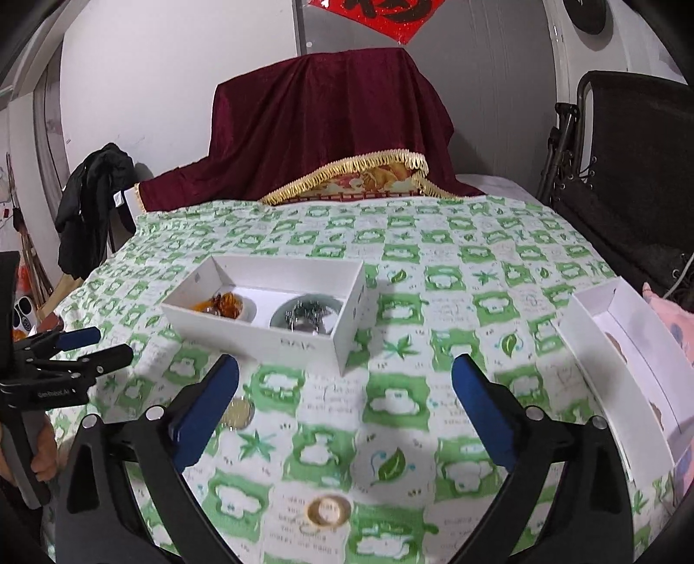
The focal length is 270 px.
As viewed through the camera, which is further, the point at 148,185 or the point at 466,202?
the point at 148,185

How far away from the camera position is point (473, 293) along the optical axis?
9.68 inches

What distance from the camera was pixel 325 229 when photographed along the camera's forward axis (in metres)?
0.398

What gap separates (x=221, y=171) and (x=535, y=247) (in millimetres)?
577

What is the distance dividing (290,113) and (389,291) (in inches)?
15.28

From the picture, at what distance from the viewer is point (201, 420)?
0.071 m

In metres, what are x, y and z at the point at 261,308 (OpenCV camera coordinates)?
(-0.088, 0.026, 0.270)

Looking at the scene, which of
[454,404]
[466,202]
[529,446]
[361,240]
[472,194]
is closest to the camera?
[529,446]

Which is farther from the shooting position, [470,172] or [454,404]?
[470,172]

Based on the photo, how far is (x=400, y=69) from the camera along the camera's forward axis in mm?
340

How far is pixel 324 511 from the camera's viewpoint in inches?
4.36

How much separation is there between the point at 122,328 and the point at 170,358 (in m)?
0.118

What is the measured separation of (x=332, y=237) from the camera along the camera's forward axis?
0.377m

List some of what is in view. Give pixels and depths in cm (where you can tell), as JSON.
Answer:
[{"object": "box", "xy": [264, 316], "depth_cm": 25.9}, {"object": "gold ring", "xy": [328, 510]}, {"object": "tabletop", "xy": [456, 243], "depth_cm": 32.8}]

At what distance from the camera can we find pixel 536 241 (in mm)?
317

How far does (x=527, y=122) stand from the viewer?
54.9cm

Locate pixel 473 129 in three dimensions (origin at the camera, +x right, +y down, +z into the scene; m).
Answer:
(0.374, -0.446, 0.611)

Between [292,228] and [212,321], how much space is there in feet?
0.817
